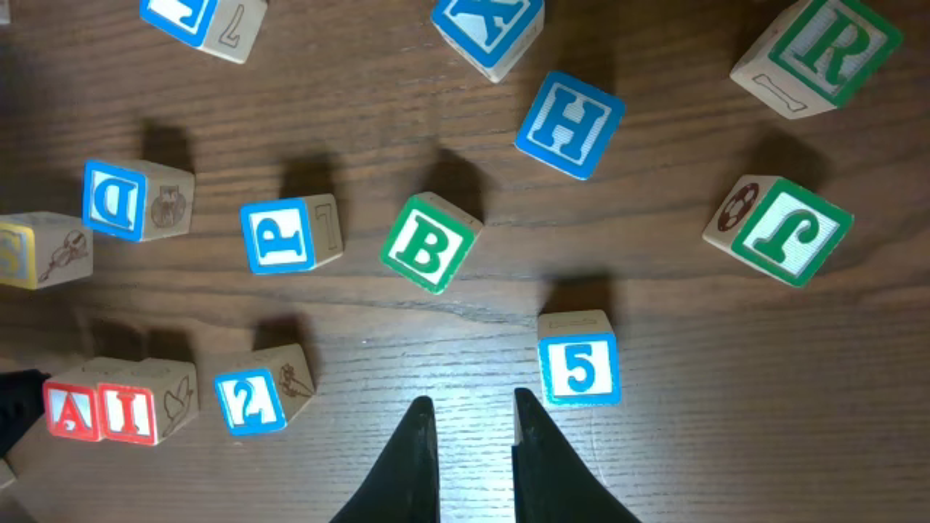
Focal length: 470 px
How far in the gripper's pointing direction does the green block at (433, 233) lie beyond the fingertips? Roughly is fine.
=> 0.10 m
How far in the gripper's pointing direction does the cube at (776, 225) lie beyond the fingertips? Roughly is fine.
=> 0.08 m
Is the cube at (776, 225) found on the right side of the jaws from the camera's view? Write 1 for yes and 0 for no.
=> 1
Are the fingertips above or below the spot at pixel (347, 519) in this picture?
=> above
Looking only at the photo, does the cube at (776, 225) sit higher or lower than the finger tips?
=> higher
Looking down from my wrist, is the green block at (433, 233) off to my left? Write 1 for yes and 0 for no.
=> 1
